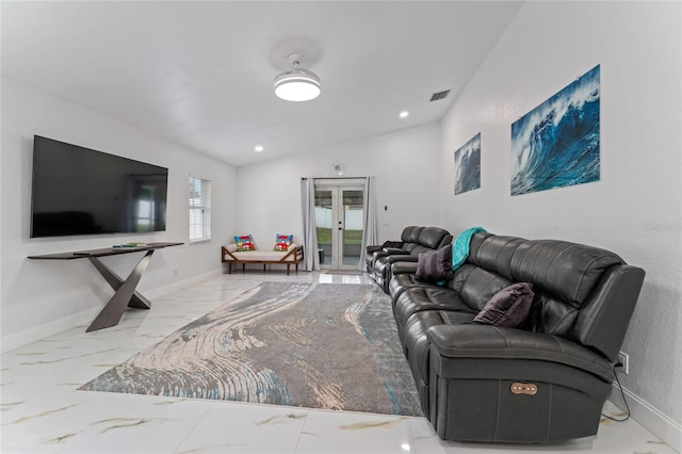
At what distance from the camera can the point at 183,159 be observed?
5.05 meters

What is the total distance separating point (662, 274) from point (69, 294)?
4.81 metres

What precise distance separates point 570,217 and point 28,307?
472cm

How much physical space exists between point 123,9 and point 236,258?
16.1 ft

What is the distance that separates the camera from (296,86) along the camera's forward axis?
2.92m

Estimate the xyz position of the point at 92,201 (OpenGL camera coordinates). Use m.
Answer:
(-2.71, 0.27, -3.26)

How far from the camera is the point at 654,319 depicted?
1.63m

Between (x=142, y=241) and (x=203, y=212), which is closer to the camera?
(x=142, y=241)

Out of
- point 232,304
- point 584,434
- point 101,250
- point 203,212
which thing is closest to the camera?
point 584,434

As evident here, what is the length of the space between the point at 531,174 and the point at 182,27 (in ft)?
10.6

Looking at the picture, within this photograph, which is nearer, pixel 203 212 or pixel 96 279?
pixel 96 279

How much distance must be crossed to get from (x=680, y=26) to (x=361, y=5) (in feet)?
6.54

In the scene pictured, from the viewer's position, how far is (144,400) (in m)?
1.91

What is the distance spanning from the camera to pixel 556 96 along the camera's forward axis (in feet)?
8.04

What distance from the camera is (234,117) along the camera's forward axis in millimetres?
4211

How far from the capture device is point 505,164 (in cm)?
333

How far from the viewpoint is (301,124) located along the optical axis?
5039 mm

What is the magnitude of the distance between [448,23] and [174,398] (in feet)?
12.9

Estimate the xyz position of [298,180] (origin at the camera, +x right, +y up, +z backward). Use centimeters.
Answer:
(-99, 109, -700)

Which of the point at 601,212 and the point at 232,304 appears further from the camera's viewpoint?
the point at 232,304

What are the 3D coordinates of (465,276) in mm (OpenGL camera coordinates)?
(1186, -473, -2855)

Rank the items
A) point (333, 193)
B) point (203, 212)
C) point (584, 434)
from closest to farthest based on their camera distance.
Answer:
point (584, 434) → point (203, 212) → point (333, 193)

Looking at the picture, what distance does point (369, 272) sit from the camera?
6242mm
